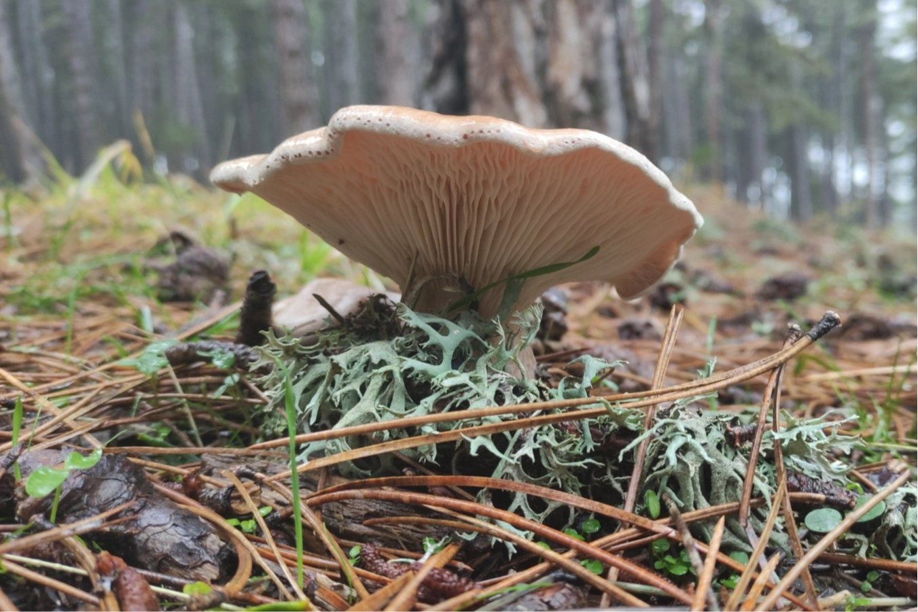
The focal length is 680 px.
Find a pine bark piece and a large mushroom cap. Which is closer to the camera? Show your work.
Pine bark piece: at (140, 534), depth ≈ 12.1 cm
Large mushroom cap: at (475, 201), depth ≈ 15.0 cm
Comparison: 12.1 < 15.0
Closer to the camera: pine bark piece
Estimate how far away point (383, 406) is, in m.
0.142
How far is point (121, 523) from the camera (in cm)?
12.1
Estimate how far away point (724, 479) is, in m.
0.133
